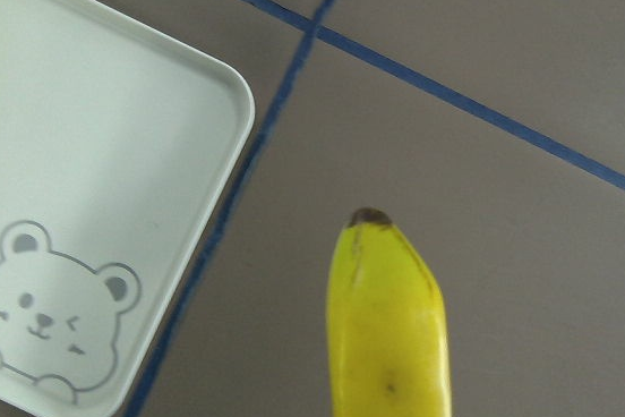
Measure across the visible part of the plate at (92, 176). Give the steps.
True span: about 26.9 cm
Edges: (122, 15), (122, 403)
Span in the image = 403 - 15 = 388 px
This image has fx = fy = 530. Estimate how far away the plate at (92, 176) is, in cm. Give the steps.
Depth = focal length * true span / span in the image = 530 * 26.9 / 388 = 36.7 cm
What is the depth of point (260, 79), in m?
0.38
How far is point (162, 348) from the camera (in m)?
0.37
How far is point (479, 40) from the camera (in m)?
0.39
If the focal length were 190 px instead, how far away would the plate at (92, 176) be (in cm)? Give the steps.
Depth = focal length * true span / span in the image = 190 * 26.9 / 388 = 13.2 cm
